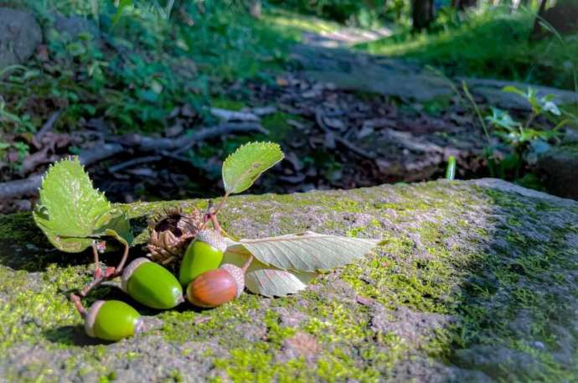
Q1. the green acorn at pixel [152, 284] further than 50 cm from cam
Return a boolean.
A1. False

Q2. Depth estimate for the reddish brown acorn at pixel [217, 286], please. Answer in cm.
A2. Around 25.6 cm

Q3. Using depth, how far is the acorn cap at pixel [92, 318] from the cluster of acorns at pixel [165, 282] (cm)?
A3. Around 2.5 cm

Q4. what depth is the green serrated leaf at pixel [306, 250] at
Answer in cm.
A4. Around 27.3 cm

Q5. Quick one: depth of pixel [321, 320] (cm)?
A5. Around 25.8 cm

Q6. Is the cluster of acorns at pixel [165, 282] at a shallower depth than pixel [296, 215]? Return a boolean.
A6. True

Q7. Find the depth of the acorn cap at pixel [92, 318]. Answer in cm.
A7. Around 24.1 cm

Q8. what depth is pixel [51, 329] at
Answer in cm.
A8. Around 25.0 cm

